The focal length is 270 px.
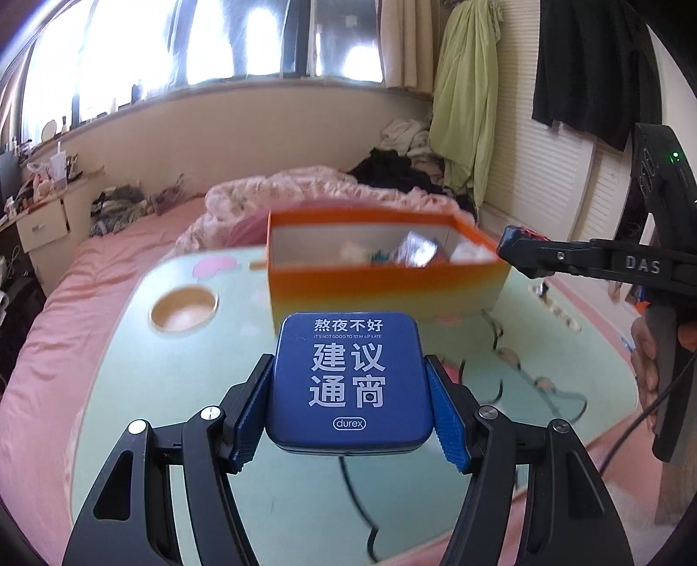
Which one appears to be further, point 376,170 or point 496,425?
point 376,170

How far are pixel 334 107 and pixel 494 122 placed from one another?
0.753m

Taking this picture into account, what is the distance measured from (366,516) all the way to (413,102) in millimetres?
1628

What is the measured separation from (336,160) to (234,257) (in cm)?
112.1

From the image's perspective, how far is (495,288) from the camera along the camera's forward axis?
0.838 feet

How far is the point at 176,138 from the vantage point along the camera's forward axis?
881 millimetres

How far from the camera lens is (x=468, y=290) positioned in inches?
9.74

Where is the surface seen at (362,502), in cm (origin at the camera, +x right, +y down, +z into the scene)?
(0.9, 12.2, 11.8)

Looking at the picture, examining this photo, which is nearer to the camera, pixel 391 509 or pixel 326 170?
pixel 391 509

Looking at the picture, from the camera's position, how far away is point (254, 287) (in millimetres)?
275

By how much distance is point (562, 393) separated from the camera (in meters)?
0.176

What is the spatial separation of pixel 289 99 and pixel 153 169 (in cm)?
71.8

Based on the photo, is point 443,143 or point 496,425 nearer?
point 496,425

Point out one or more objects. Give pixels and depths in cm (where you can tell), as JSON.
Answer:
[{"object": "pink bed", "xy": [87, 279]}, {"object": "orange box", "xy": [384, 279], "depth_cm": 20.5}, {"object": "blue square tin", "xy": [350, 379], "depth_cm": 9.6}, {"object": "green table", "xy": [174, 392], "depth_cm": 16.0}]

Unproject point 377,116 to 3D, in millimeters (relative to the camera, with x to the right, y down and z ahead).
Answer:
(160, -915, 1176)

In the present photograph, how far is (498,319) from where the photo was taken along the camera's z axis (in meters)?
0.260

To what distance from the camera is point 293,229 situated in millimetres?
284

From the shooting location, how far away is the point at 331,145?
119.4cm
